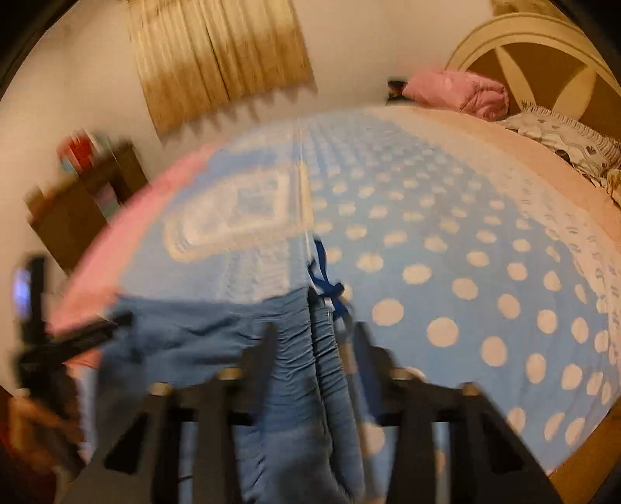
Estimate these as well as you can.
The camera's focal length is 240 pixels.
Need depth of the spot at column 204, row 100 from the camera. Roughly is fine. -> Roughly 155 cm from the viewpoint.
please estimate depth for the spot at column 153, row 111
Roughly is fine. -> It's about 148 cm away.
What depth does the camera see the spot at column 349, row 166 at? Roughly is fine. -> Roughly 49 cm.
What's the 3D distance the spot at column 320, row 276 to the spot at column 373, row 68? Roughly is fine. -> My estimate is 223 cm.
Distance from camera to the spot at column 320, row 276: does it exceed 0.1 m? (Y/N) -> Y.
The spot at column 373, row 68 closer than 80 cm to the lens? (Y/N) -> N.
